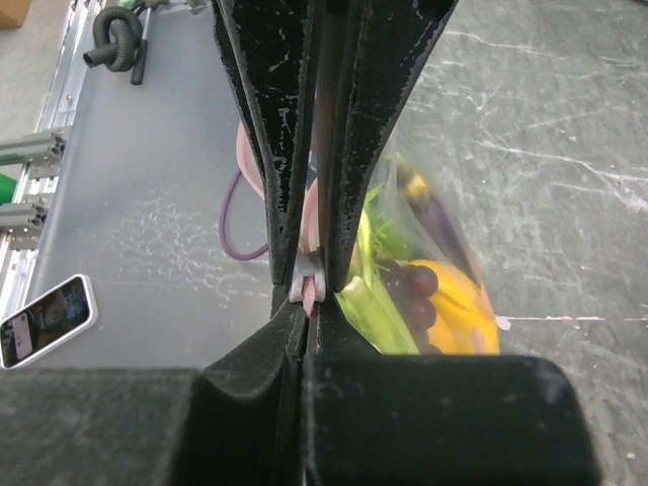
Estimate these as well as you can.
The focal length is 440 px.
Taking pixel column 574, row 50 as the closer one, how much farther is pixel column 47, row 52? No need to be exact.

Just about 170 centimetres.

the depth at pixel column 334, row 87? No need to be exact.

About 9 centimetres.

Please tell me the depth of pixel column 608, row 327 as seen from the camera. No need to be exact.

Maybe 40 centimetres.

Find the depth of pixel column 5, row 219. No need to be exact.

It's 66 centimetres away.

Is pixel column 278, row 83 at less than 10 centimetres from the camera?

Yes.

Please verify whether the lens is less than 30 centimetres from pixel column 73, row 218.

No.

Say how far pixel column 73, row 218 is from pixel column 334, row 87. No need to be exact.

It's about 68 centimetres.

